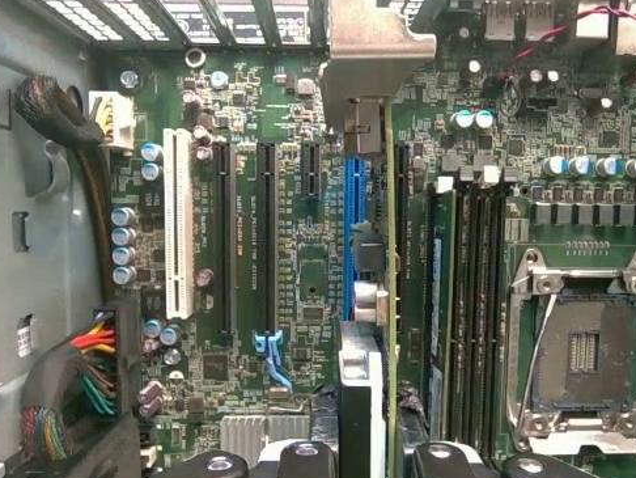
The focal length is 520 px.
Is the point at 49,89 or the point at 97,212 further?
the point at 97,212

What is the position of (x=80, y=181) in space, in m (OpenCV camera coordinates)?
(-0.106, -0.026, 0.235)

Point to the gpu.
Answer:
(389,322)

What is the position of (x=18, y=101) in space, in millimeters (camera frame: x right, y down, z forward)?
(-104, -48, 182)

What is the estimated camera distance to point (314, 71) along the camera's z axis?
0.24 m

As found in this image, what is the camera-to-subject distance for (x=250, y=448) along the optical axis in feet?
0.82

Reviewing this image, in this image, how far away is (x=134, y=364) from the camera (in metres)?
0.24

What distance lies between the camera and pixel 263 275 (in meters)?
0.25

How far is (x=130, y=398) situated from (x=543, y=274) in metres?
0.20

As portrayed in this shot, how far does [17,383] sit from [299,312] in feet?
0.39

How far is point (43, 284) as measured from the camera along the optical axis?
0.671ft

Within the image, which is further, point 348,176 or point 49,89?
point 348,176

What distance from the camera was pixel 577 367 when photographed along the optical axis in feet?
0.82

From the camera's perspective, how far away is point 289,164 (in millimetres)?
247

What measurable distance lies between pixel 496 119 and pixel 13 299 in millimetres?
216

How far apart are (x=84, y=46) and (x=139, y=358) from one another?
144 mm

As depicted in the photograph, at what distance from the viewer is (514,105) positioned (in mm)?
243
